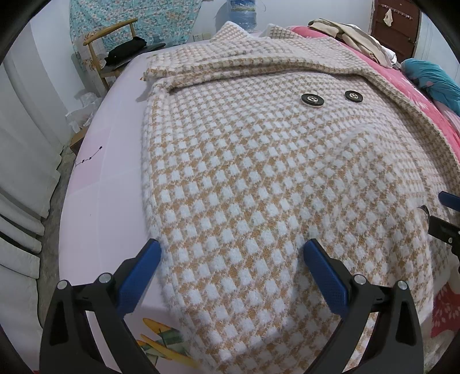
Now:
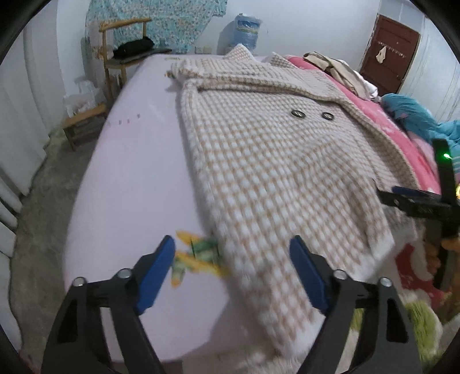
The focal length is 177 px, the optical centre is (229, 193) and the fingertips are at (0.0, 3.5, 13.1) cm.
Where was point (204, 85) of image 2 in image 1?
[176, 83]
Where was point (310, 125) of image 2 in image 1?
[332, 115]
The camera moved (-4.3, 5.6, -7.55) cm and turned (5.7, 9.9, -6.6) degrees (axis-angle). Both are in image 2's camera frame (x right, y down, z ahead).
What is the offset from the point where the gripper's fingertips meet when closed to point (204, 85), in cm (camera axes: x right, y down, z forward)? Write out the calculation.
In image 1: (176, 83)
Lens distortion: large, but it has little effect on this depth
Without the rotation = (176, 83) rotated by (-5.7, -9.9, 6.6) degrees = (157, 93)
Shift in x = 157 - 204 = -47 px
Pixels from centre = 157 - 229 = -72 px
Depth = (focal length * move right - pixels from centre * move ahead) / shift = (177 * (-4.3) - (-72) * (-7.55)) / (-47) = (-761.1 - 543.6) / (-47) = -1304.7 / (-47) = 27.8 cm
Right of the camera ~ -4.6 cm
Down from the camera ~ -19.6 cm
Offset = (right, down, depth) - fingertips = (-4.6, -19.6, 27.8) - (0.0, 3.5, 13.1) = (-4.6, -23.1, 14.7) cm
Would the fingertips close on that exact spot? no
